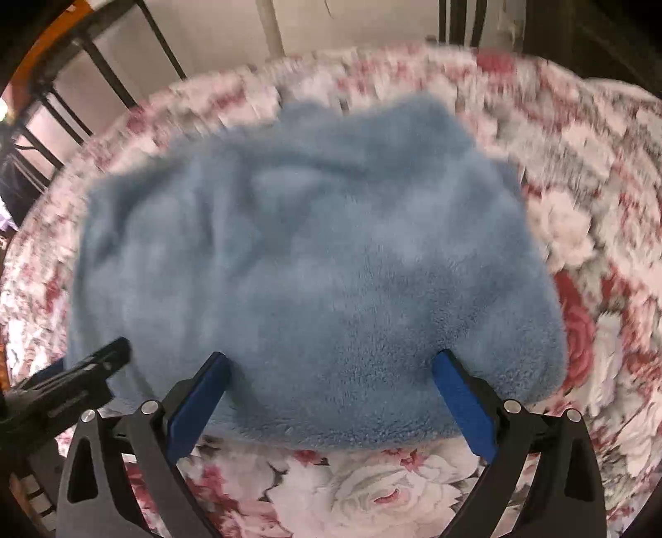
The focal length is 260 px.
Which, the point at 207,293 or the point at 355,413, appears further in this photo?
the point at 207,293

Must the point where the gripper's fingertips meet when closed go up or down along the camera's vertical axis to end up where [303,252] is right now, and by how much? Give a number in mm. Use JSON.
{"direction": "up", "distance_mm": 52}

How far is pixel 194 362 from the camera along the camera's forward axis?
13.1 cm

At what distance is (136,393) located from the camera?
0.128 m

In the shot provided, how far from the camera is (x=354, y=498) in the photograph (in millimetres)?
106

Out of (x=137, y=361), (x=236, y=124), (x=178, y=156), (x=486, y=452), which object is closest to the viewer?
(x=486, y=452)

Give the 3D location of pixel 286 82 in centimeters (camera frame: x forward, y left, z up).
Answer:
(21.8, 5.1, 22.1)

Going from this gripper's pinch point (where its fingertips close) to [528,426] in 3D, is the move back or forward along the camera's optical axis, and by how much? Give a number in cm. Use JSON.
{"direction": "back", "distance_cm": 7.6}

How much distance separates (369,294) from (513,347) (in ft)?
0.286

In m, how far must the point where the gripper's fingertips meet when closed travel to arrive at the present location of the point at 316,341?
0.011

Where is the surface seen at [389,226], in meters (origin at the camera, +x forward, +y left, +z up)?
(0.135, -0.031, 0.030)

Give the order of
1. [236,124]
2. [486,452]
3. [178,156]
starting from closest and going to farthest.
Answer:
[486,452], [178,156], [236,124]

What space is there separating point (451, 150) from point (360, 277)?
0.113 meters

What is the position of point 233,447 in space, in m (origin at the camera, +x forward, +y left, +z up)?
(0.129, 0.063, -0.106)

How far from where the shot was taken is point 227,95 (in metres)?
0.239

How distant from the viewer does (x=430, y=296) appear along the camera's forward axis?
0.123 metres

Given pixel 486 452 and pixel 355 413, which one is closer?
pixel 486 452

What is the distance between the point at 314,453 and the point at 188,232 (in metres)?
0.161

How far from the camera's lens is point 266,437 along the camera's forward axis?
11.8 cm

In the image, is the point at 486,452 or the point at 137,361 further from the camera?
the point at 137,361

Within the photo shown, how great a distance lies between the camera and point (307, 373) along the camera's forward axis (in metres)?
0.123

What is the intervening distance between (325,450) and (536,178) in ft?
0.863

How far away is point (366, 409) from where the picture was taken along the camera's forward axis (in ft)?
0.381

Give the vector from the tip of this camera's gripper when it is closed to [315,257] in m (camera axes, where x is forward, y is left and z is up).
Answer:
(0.008, 0.010, 0.049)

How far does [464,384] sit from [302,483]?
0.110 meters

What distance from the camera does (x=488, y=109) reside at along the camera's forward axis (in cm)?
17.6

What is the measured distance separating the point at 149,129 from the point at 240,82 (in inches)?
5.86
